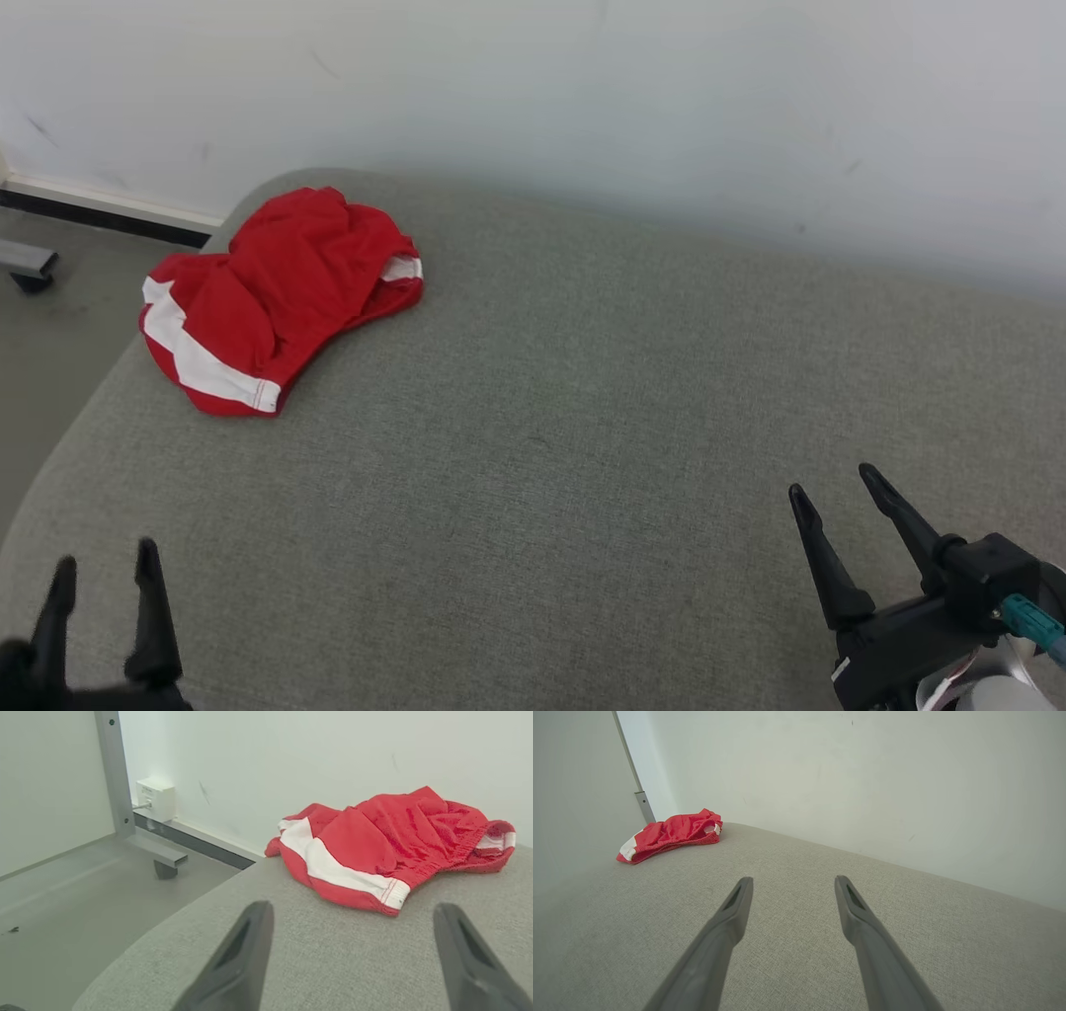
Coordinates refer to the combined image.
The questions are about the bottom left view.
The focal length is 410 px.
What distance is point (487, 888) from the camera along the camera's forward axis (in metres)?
0.357

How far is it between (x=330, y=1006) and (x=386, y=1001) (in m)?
0.038

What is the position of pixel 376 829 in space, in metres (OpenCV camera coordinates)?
(0.111, -0.033, 0.394)

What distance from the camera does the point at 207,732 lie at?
0.948 meters

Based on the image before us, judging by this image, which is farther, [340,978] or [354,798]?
[354,798]

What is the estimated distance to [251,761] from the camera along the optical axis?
2.975 ft

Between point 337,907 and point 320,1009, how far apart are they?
10.6 centimetres

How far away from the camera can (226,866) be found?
1.074 m

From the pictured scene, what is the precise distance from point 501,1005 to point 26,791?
0.937m

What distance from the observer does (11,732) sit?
802 millimetres

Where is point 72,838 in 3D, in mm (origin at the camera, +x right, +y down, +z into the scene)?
(-409, -45, 938)

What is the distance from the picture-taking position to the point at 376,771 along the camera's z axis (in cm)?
74.5

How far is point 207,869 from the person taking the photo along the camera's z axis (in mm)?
1061

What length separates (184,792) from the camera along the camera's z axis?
3.456 ft

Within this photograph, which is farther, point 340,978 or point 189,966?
point 189,966

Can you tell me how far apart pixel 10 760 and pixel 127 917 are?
351 mm

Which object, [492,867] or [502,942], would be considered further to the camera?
[492,867]
